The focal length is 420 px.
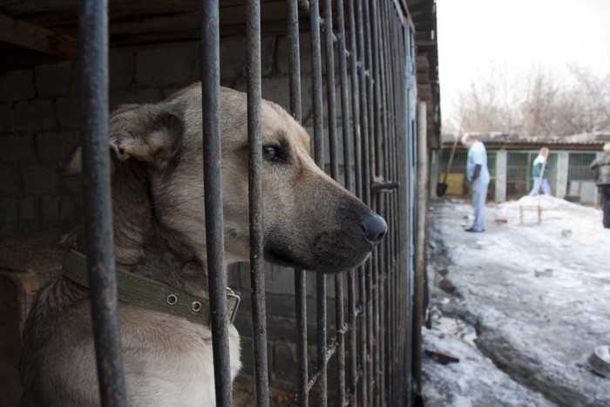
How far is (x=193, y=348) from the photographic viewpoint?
1402mm

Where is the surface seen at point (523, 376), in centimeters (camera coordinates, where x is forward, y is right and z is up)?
(409, 212, -168)

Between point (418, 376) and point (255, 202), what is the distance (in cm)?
342

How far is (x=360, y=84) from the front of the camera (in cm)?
201

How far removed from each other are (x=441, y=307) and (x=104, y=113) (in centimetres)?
610

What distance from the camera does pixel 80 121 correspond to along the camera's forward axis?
1.88ft

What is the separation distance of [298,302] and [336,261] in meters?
0.20

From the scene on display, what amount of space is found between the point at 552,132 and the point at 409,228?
140 feet

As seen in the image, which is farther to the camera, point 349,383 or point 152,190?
point 349,383

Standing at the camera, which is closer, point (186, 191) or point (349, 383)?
point (186, 191)

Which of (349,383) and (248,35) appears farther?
(349,383)

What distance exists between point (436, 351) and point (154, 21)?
407cm

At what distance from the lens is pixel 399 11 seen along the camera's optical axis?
3.55m

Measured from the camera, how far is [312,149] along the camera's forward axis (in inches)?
137

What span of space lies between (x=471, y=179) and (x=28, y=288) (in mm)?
11016

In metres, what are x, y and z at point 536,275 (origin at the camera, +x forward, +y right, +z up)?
(7.54, 4.13, -1.29)

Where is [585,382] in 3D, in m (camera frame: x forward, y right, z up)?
(3.93, 2.61, -1.67)

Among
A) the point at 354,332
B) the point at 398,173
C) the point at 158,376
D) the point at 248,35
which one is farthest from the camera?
the point at 398,173

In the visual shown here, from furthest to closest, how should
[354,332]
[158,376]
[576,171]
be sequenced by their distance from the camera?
[576,171], [354,332], [158,376]

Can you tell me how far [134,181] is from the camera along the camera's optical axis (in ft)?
4.99

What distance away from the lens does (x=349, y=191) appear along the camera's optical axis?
1653mm

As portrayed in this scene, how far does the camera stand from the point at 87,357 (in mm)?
1263

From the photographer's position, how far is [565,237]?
11.3m
